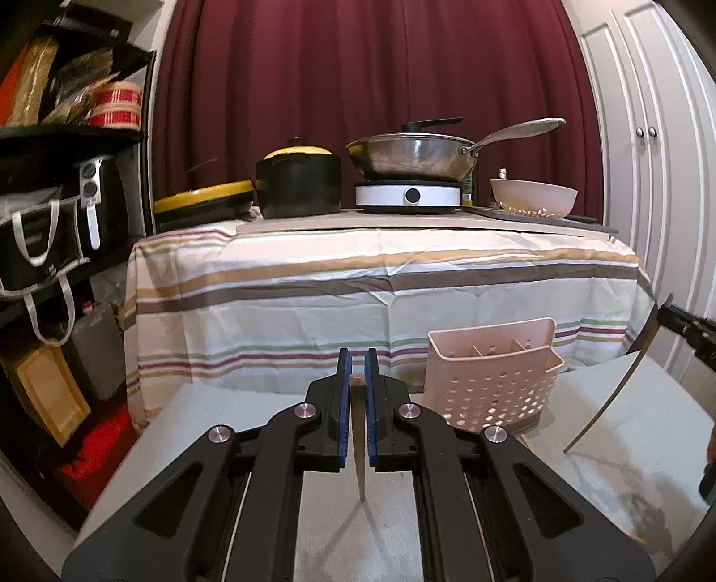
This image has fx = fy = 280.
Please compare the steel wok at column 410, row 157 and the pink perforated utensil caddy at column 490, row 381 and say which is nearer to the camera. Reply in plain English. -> Closer: the pink perforated utensil caddy
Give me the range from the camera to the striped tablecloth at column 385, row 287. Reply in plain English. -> It's 0.461 metres away.
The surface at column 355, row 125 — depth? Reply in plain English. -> Around 0.849 metres.
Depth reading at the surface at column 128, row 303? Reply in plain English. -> About 0.509 metres from the camera.
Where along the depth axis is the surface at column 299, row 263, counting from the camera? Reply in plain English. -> It's roughly 0.460 metres from the lens.
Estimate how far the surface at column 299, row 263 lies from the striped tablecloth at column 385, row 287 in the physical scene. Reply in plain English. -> Roughly 0.151 metres.
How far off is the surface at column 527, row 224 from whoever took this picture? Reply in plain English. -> Close to 0.495 metres.
